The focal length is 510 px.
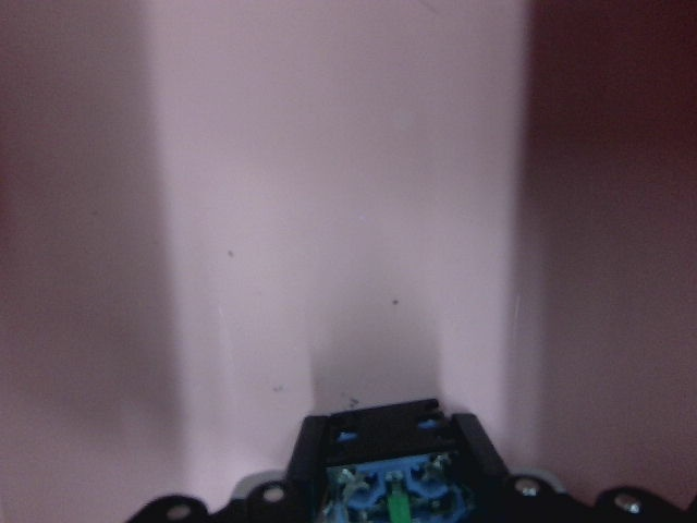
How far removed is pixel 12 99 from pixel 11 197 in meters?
0.027

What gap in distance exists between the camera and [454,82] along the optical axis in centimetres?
13.9

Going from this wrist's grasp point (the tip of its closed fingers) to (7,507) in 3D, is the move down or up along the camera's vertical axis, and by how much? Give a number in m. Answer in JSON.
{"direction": "down", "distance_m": 0.019}

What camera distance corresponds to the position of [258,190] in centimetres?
14.3

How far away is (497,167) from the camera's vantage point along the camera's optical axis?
14.3 centimetres

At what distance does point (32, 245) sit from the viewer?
0.472 feet

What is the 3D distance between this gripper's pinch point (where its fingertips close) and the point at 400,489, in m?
0.034

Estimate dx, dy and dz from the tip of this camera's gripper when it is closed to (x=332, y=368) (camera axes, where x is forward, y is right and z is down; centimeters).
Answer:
(-0.9, -1.7, -2.6)

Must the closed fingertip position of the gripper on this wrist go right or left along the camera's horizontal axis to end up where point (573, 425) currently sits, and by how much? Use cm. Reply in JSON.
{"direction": "right", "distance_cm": 5.7}

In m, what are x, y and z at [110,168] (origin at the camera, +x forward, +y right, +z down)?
(0.141, -0.067, -0.027)

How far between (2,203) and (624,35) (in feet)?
0.586

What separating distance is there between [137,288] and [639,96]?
153 millimetres

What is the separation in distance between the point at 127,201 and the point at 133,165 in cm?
1.0

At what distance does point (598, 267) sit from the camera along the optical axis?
0.484ft

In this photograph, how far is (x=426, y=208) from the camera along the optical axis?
144 mm

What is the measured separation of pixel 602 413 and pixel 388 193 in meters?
0.095

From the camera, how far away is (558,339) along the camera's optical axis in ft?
0.497

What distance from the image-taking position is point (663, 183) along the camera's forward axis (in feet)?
0.473

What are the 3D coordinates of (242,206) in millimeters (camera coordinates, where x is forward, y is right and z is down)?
(144, -31, -16)

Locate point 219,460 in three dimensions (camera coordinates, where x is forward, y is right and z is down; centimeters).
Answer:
(15.7, -4.0, 6.1)

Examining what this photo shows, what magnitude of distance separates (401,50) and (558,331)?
9.3cm

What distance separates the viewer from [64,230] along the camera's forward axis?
0.144 m
